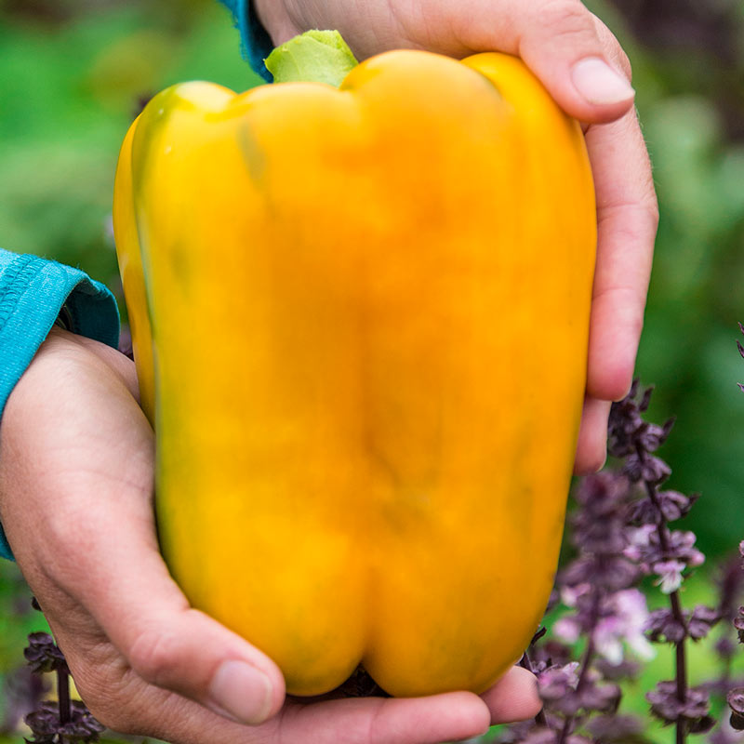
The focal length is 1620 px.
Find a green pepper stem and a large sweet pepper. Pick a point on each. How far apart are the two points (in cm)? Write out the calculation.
Green pepper stem: at (312, 59), depth ~ 43.5 cm
Large sweet pepper: at (361, 358), depth ~ 40.5 cm
Offset across the image ~ 8.2 cm
Depth offset = 43.5 - 40.5 = 3.0 cm
Total distance = sqrt(offset across the image**2 + depth offset**2) = sqrt(8.2**2 + 3.0**2) = 8.7 cm
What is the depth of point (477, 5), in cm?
45.9
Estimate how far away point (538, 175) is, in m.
0.40
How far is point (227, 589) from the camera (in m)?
0.40
